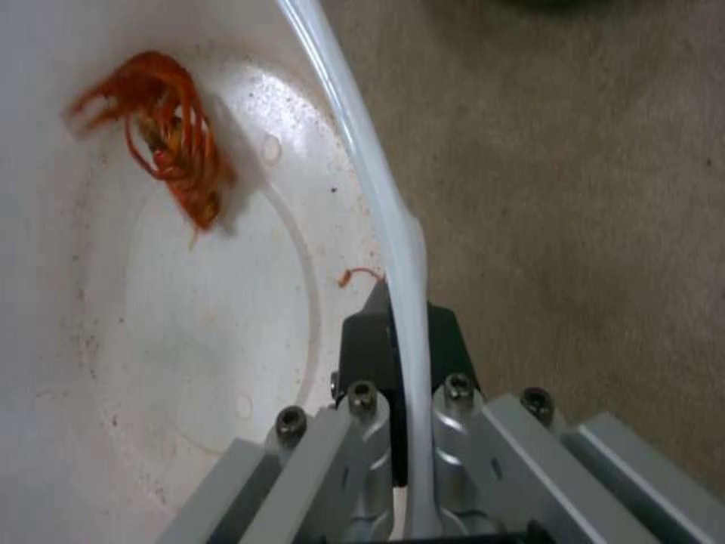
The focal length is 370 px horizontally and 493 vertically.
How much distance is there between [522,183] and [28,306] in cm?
67.8

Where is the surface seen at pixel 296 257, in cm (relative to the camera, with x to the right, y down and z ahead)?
(-3.2, -0.6, 18.3)

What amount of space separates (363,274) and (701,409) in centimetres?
72.2

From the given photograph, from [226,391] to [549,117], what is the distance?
63.8 cm

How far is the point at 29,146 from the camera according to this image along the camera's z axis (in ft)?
0.584

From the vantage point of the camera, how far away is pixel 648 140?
1.894 ft

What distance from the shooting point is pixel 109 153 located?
7.67 inches

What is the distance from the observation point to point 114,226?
20.3 cm

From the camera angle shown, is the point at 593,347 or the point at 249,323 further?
the point at 593,347

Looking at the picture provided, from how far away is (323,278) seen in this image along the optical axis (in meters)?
0.179

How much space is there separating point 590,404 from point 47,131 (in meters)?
0.788

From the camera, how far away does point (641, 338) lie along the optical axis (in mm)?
619

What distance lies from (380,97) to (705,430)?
716mm

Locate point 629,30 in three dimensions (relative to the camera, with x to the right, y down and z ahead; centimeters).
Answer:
(41.8, -28.3, 56.8)

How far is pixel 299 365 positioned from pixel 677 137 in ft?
2.184

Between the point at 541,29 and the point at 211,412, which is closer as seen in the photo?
the point at 211,412

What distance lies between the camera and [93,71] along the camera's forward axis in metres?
0.174

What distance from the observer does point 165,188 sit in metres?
0.197

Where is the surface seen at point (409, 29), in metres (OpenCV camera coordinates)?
(0.095, -0.353, 0.709)

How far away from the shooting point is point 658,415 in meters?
0.626

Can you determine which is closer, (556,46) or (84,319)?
(84,319)
